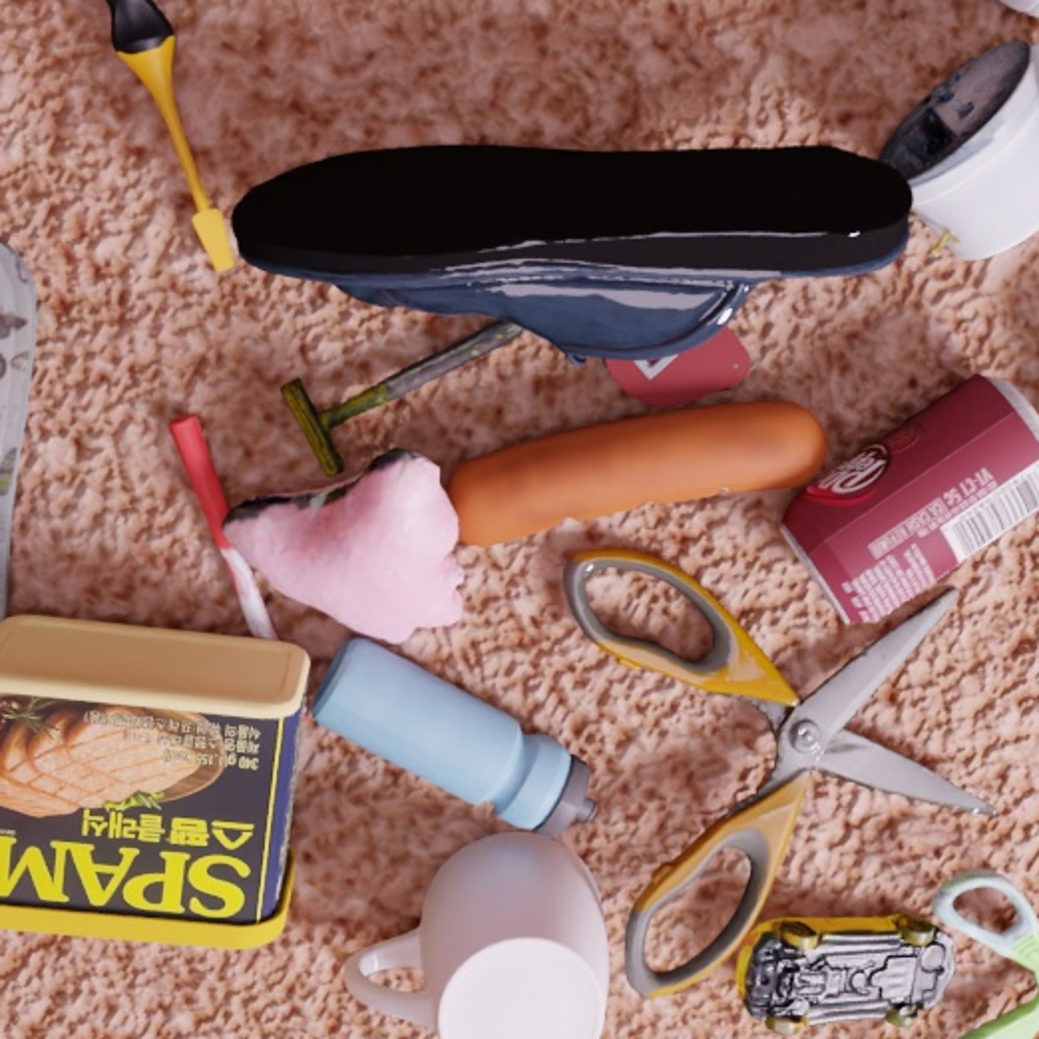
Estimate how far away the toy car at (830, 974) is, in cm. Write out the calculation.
Opposite edges: (736, 976), (951, 971)
Actual span across the view ~ 9.7 cm
Span in the image = sqrt((951 - 736)**2 + (976 - 971)**2) = 215 px
Focal length ~ 1830 px
Depth = focal length * actual span / span in the image = 1830 * 9.7 / 215 = 82.6 cm
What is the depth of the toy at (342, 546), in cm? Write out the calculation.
Opposite edges: (231, 543), (440, 470)
Actual span across the view ~ 9.2 cm
Span in the image = sqrt((440 - 231)**2 + (543 - 470)**2) = 221 px
Depth = focal length * actual span / span in the image = 1830 * 9.2 / 221 = 76.2 cm
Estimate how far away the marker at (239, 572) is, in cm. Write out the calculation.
Opposite edges: (175, 419), (303, 695)
Actual span across the view ~ 12.9 cm
Span in the image = sqrt((303 - 175)**2 + (695 - 419)**2) = 304 px
Depth = focal length * actual span / span in the image = 1830 * 12.9 / 304 = 77.7 cm
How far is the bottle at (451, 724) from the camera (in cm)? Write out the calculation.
Opposite edges: (326, 671), (591, 812)
Actual span across the view ~ 12.9 cm
Span in the image = sqrt((591 - 326)**2 + (812 - 671)**2) = 300 px
Depth = focal length * actual span / span in the image = 1830 * 12.9 / 300 = 78.7 cm
